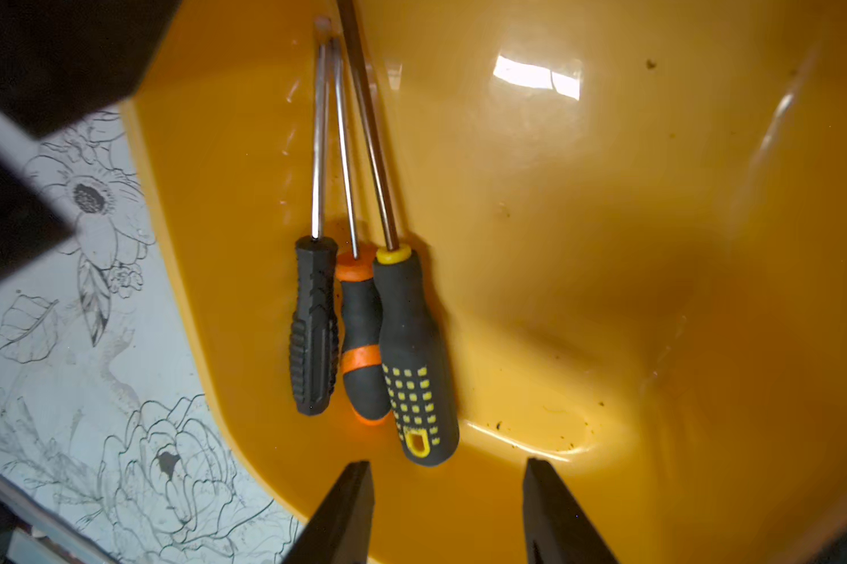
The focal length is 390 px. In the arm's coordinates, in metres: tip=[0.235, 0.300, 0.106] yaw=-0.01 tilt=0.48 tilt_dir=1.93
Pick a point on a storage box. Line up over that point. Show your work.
Storage box: at (560, 226)
Where the gripper would land: (480, 385)
Error right in the picture: about 0.029 m
Error up in the picture: about 0.063 m
Picture right, in the arm's axes = (cos(yaw), sin(yaw)) = (cos(-0.01), sin(-0.01)) = (1.000, -0.010)
Picture up, in the arm's axes = (-sin(yaw), cos(yaw)) = (0.010, 1.000)
Move = error right * picture right + error up * picture up = 0.029 * (1.000, -0.010) + 0.063 * (0.010, 1.000) = (0.030, 0.063) m
Target = tip + move = (0.235, 0.300) + (0.030, 0.063) = (0.265, 0.363) m
Length of the move = sqrt(0.030^2 + 0.063^2) = 0.070 m
Lined up already (within 0.02 m)? 0.070 >= 0.02, so no
